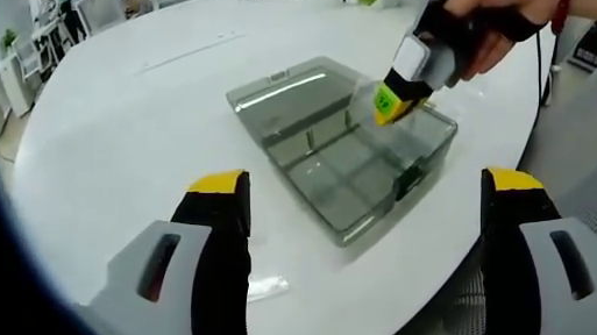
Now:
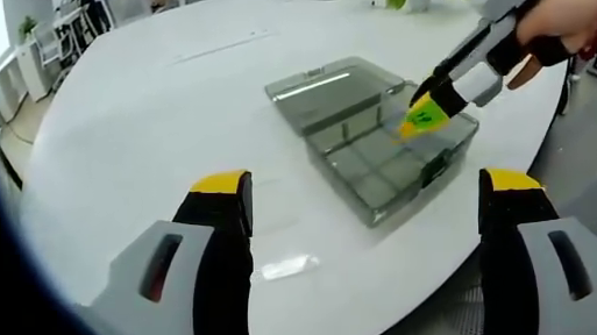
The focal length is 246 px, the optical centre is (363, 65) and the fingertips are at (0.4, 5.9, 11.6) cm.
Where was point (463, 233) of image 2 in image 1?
[445, 248]
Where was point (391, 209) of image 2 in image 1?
[363, 226]
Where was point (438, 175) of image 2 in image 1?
[413, 185]
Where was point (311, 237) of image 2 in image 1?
[281, 258]
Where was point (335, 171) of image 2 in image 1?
[297, 187]
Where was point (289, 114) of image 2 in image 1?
[250, 123]
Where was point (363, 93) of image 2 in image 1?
[331, 96]
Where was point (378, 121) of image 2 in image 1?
[348, 126]
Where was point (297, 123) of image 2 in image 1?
[258, 133]
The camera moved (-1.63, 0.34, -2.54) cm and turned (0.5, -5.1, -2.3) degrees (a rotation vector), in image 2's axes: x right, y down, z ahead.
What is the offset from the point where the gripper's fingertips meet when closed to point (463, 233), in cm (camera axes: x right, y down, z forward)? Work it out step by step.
In image 1: (445, 248)
Lens distortion: too large to triangulate
Depth ≈ 17.8 cm
Right of the camera ≈ 9.5 cm
Down from the camera ≈ 15.9 cm
Offset = (right, down, depth) - fingertips = (9.5, 15.9, 17.8) - (0.4, 5.9, 11.6) = (9.1, 10.0, 6.2) cm
Between the fingers? no
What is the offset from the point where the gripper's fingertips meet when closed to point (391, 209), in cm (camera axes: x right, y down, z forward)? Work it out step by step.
In image 1: (363, 226)
Lens distortion: too large to triangulate
Depth ≈ 18.7 cm
Right of the camera ≈ 2.4 cm
Down from the camera ≈ 12.6 cm
Offset = (right, down, depth) - fingertips = (2.4, 12.6, 18.7) - (0.4, 5.9, 11.6) = (2.0, 6.7, 7.1) cm
Between the fingers? no
